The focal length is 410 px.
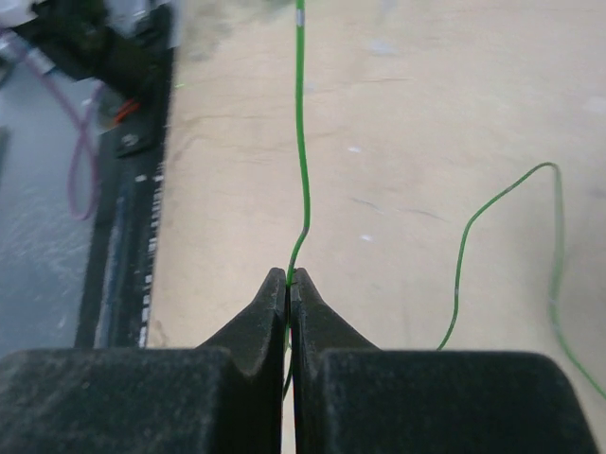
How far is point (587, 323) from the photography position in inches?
8.42

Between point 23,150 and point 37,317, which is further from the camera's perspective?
point 23,150

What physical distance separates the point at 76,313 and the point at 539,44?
0.495 metres

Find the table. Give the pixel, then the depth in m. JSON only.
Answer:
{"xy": [452, 85], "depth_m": 0.289}

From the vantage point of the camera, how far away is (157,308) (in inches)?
15.50

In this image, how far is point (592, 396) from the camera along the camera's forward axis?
20.5 centimetres

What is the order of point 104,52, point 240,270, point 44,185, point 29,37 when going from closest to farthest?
1. point 240,270
2. point 29,37
3. point 104,52
4. point 44,185

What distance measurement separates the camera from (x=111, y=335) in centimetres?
41.1

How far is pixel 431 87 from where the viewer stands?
0.976ft

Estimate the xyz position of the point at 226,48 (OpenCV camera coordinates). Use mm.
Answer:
(-82, -191, 439)

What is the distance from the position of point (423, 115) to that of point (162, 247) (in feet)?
0.905

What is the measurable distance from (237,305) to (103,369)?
0.316 meters

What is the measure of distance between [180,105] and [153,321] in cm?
23.8

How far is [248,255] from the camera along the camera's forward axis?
34.9 cm

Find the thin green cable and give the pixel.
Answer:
(304, 170)

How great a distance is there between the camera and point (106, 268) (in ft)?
1.456

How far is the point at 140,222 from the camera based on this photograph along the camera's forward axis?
0.439 metres

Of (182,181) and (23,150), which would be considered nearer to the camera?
(182,181)

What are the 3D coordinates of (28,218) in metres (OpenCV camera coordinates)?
(-0.396, -0.013, 0.578)
